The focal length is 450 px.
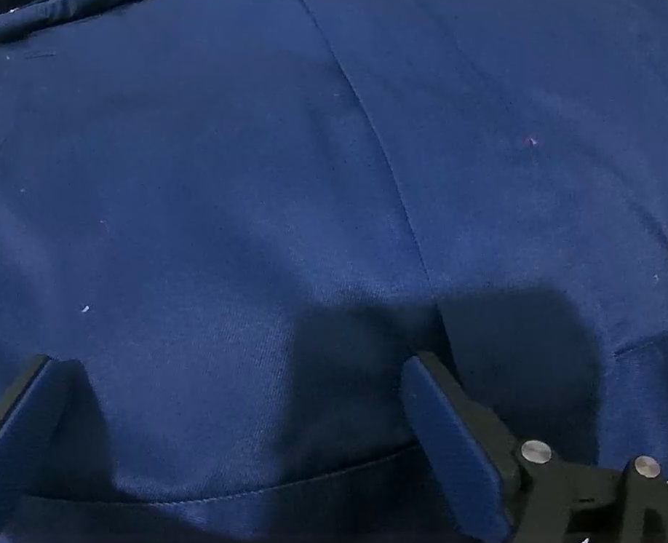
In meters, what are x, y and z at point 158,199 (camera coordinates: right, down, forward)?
(-0.055, -0.023, 0.133)

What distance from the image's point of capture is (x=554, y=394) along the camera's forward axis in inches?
4.48

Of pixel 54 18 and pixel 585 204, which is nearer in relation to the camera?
pixel 585 204

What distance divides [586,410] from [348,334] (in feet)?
0.248

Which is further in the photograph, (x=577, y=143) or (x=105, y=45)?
(x=105, y=45)

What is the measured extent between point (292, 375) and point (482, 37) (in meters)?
0.180

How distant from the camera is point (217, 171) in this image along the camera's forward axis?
14.0cm

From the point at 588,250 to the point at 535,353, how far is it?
0.142 feet

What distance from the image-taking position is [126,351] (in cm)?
10.7

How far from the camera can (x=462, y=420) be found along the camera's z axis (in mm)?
87

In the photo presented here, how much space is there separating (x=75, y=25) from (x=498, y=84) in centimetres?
23.2

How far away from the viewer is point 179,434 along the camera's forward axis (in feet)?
0.333

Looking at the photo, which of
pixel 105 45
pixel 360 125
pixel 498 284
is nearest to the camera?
pixel 498 284

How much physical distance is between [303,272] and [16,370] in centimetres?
8.7

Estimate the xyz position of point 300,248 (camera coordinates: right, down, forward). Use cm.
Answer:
(-1.0, -0.6, 12.7)

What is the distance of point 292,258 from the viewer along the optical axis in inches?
4.91

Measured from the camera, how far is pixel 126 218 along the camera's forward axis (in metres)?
0.128

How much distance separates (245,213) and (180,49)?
4.14 inches

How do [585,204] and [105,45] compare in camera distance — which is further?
[105,45]

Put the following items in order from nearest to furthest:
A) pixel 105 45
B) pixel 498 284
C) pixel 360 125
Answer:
pixel 498 284 → pixel 360 125 → pixel 105 45

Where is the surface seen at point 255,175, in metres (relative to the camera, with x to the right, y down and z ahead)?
(-0.025, -0.031, 0.140)

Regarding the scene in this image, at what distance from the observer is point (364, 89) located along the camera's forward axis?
6.49 inches

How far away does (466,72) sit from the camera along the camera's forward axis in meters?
0.174
